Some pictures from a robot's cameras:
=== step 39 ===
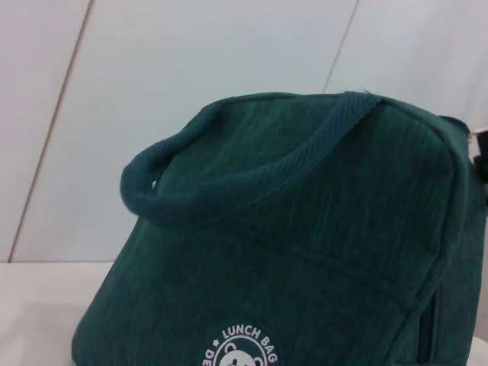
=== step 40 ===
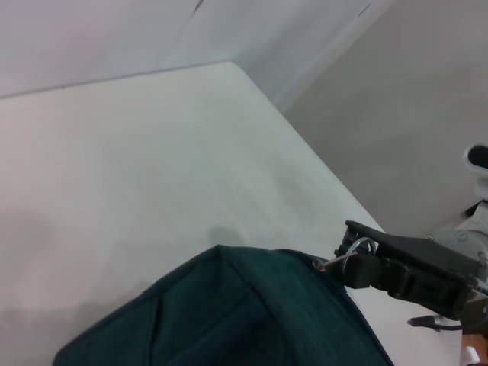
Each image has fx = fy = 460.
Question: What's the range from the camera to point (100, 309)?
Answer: approx. 363 millimetres

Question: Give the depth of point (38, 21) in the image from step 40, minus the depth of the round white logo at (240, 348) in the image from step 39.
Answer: 120 millimetres

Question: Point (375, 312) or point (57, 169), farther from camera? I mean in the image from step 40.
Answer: point (375, 312)

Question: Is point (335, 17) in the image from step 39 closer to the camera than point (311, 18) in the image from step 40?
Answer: yes

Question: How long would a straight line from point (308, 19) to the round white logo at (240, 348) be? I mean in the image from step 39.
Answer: approx. 454 millimetres

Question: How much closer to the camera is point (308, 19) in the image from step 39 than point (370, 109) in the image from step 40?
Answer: 924 millimetres

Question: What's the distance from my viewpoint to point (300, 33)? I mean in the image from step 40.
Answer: approx. 931 millimetres

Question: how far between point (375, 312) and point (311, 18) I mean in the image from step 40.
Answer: approx. 558 millimetres

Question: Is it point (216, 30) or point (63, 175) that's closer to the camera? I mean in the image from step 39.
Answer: point (63, 175)

